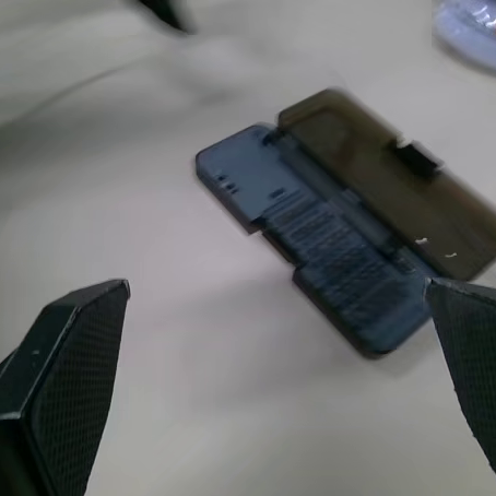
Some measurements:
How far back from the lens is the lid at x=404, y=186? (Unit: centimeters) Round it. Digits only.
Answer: 34
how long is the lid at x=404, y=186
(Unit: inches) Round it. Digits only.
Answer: 8
